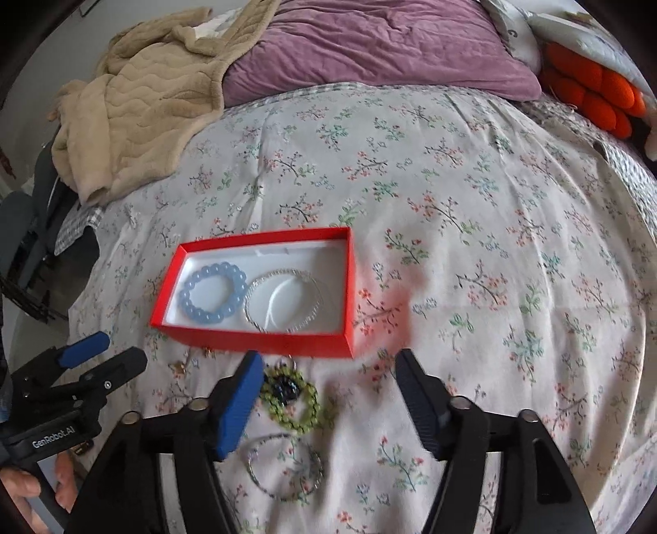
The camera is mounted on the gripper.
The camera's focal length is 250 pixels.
Q1. i need the depth for the spot at (354, 184)
Measure in inches. A rough figure will do. Leave out the unit.
A1. 11

Q2. Tell me the distance from the viewpoint to the spot at (454, 345). Measure in inches. A rough figure will do. Leave out the unit.
A2. 7

Q3. what is distance of the spot at (504, 257) to the camera
Measure in inches. A rough figure will do. Leave out the unit.
A3. 8

Q4. Estimate how far from the lens the spot at (221, 198) is. Measure in inches. A rough figure will do. Leave out the unit.
A4. 13

Q5. The spot at (231, 316) or the spot at (318, 447), which one's closer?
A5. spot at (318, 447)

